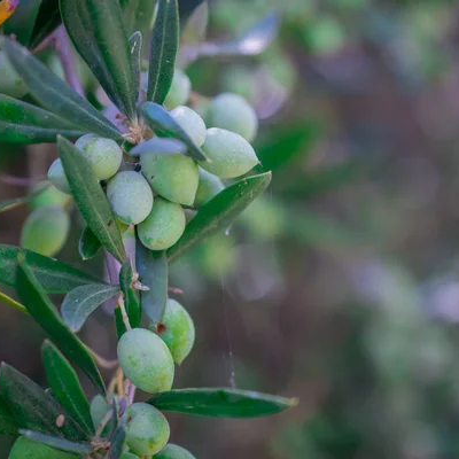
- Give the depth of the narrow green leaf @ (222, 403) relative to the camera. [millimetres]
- 303 mm.
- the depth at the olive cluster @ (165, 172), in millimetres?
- 312 mm.
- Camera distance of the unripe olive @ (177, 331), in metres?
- 0.325 m.
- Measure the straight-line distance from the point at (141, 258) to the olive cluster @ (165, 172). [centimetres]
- 3.3 cm.
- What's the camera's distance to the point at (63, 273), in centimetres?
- 33.1 cm.
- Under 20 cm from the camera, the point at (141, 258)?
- Nope.
